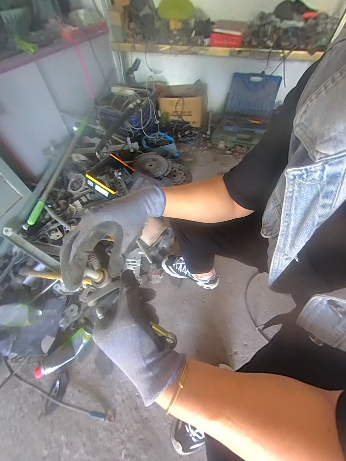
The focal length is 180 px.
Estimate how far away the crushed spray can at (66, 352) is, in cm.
65.4
